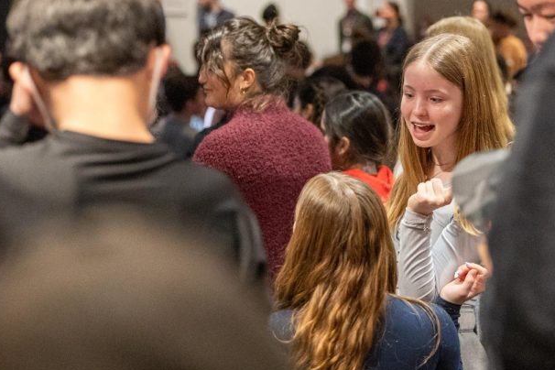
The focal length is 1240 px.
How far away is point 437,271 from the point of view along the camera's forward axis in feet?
10.1

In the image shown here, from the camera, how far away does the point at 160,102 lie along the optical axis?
21.5ft

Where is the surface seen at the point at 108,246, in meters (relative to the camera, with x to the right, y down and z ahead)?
(-0.08, 0.03, 0.60)

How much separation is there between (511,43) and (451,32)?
208 inches

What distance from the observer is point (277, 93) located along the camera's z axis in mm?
3916

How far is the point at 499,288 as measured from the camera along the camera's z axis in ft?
3.99

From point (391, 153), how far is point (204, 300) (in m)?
4.34

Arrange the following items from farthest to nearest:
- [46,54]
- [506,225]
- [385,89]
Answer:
1. [385,89]
2. [46,54]
3. [506,225]

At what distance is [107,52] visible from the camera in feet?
5.42

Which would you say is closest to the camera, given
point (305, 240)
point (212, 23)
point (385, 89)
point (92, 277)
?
point (92, 277)

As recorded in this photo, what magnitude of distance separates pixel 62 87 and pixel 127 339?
3.75 ft

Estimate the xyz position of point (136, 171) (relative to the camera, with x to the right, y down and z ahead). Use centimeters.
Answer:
(-19, -2, 168)

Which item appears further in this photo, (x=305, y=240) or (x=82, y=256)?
(x=305, y=240)

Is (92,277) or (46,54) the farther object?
(46,54)

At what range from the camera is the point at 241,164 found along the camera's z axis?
12.1 ft

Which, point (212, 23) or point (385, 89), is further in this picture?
point (212, 23)

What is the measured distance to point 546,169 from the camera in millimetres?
1175

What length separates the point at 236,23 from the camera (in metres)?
3.99

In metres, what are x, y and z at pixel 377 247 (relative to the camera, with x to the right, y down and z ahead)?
(0.23, 0.14, 2.77)

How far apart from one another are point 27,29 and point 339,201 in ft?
3.91

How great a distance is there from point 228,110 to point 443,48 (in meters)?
0.94

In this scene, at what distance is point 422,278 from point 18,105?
153 cm

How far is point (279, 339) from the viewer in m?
2.71
